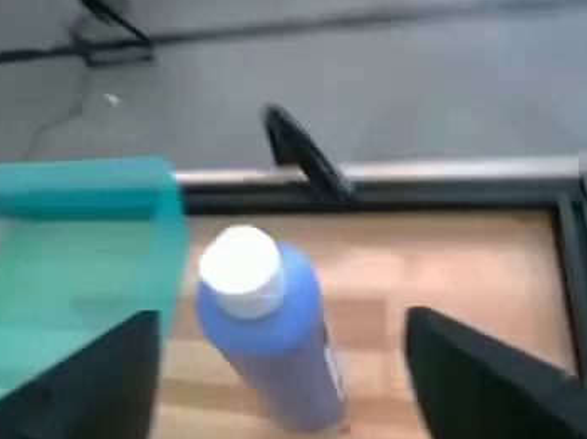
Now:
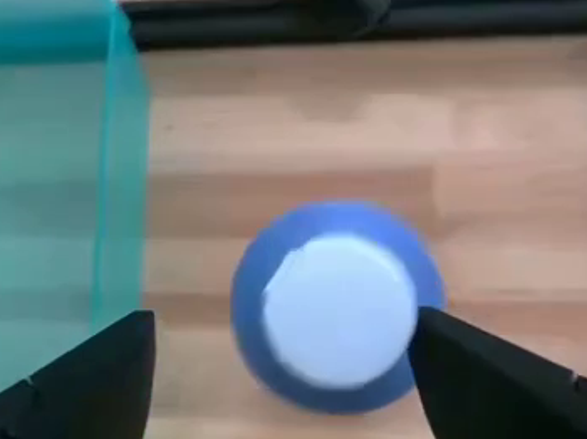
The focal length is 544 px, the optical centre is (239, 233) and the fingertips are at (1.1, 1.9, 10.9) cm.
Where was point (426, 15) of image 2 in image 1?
[381, 197]
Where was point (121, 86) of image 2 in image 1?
[168, 233]
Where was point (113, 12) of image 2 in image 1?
[170, 179]
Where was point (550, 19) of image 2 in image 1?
[470, 201]
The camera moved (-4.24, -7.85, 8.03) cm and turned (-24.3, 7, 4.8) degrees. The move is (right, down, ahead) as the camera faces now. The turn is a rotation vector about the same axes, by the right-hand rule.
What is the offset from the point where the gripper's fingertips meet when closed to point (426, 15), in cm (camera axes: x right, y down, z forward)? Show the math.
Match in image 1: (381, 197)
Lens distortion: small
With the camera's turn undone = (381, 197) rotated by (24.3, -7, -4.8) degrees = (311, -64)
Shift in x = 311 − 426 = -115 px
Pixels from centre = 311 − 239 = 72 px
Depth = (focal length × move right − pixels from centre × move ahead) / shift = (544 × (-4.24) − 72 × 8.03) / (-115) = (-2306.56 − 578.16) / (-115) = -2884.72 / (-115) = 25.1 cm
Right of the camera = (x − centre x) × depth / focal length = (426 − 239) × 25.1 / 544 = 8.6 cm
Down from the camera = (y − centre y) × depth / focal length = (15 − 233) × 25.1 / 544 = -10.1 cm
Offset = (right, down, depth) − fingertips = (8.6, -10.1, 25.1) − (1.1, 1.9, 10.9) = (7.5, -12.0, 14.2) cm
Would closing now pinch that exact spot? no
